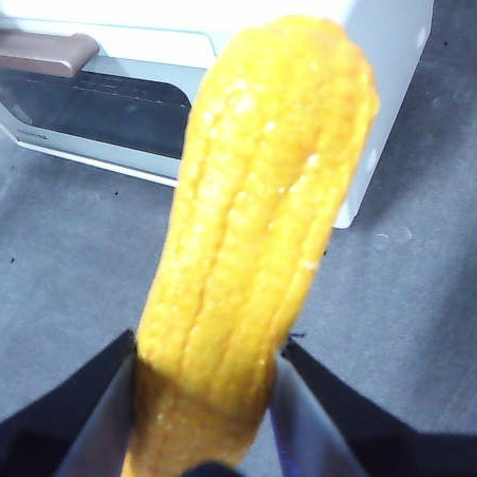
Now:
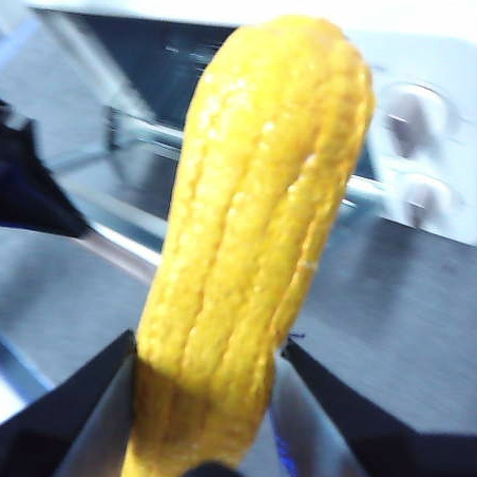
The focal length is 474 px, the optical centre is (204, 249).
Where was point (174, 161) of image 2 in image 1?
[59, 166]
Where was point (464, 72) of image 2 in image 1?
hidden
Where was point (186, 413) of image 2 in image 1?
moved
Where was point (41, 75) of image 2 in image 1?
out of view
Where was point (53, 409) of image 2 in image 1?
on the gripper
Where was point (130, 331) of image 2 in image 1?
on the gripper
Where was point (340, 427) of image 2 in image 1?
on the gripper
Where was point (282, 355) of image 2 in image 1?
on the gripper
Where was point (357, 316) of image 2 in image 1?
hidden
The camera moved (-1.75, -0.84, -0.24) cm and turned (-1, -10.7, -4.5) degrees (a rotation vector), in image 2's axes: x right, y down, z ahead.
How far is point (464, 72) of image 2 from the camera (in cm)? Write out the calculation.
In image 1: hidden, so can't triangulate
Depth ≈ 21.3 cm
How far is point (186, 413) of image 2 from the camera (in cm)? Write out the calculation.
In image 1: it moved, so can't triangulate
Depth ≈ 11.1 cm
